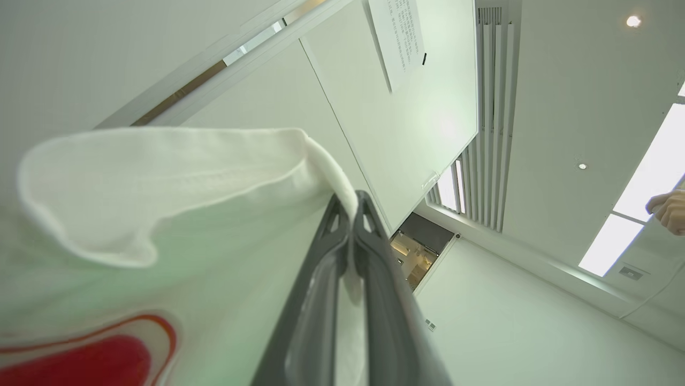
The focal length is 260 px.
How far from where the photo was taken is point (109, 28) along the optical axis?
41.8 cm

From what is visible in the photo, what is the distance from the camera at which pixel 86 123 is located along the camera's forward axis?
44.5cm

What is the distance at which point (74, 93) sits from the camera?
0.419m

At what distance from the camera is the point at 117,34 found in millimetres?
429

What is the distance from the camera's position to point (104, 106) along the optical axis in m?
0.452

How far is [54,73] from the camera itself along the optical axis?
394mm

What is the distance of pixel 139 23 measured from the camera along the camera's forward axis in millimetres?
443

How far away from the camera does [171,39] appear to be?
0.480 metres
